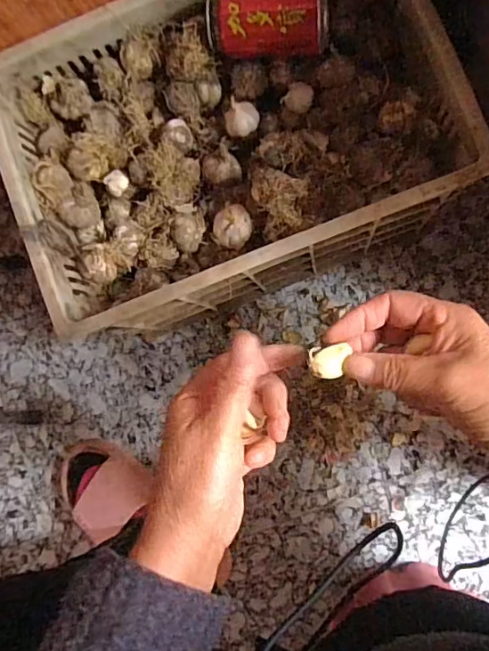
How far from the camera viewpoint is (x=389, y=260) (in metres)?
0.69

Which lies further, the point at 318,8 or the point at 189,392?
the point at 318,8

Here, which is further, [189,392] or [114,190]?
[114,190]

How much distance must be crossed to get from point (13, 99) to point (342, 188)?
368 mm

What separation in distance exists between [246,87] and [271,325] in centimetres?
30.7

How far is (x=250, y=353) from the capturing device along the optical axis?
0.978 ft

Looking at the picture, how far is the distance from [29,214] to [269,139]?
9.80 inches

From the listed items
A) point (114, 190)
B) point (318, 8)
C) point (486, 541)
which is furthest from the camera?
point (486, 541)

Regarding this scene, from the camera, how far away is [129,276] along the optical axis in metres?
0.59

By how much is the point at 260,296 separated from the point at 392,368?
1.399 ft

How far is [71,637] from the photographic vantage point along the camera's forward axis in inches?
10.41

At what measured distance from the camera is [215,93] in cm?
55.2

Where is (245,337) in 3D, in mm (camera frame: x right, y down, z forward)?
(1, 6, 298)

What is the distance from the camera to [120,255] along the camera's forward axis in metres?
0.57

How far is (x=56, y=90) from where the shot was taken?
558 millimetres

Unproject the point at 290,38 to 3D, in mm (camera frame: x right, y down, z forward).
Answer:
(44, -272, 481)

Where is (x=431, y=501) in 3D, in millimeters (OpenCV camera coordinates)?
(240, 226, 665)

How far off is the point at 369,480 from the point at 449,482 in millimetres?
101

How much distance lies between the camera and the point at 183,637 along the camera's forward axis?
270mm

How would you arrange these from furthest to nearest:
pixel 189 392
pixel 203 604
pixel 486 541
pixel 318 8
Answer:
pixel 486 541 → pixel 318 8 → pixel 189 392 → pixel 203 604

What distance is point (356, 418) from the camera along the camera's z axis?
676 mm

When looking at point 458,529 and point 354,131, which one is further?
point 458,529

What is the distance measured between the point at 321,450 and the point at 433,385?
16.70 inches
